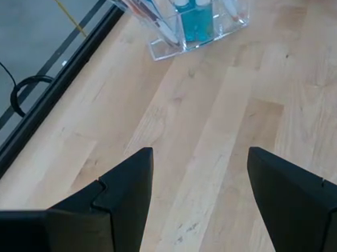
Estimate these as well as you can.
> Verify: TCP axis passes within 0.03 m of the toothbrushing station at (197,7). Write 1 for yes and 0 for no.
0
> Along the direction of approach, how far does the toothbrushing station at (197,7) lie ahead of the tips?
Close to 32.7 cm.
